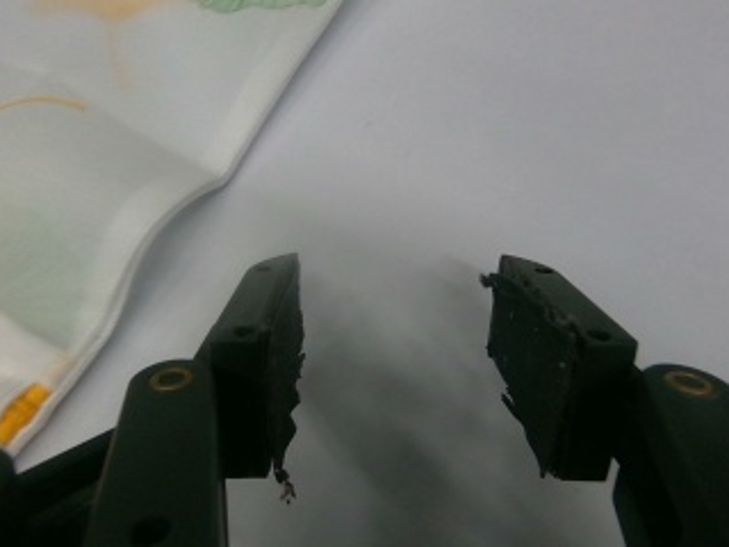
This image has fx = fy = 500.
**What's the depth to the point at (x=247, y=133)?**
Approx. 14.2 centimeters.

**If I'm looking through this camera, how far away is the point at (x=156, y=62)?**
Approx. 15.1 centimeters.

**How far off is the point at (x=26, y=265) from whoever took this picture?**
Approx. 12.0 centimeters.

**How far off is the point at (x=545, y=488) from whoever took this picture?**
Approx. 11.0 centimeters.

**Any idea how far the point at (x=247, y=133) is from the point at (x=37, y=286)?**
Approx. 6.8 centimeters.

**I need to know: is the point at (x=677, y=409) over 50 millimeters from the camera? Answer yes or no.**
Yes.

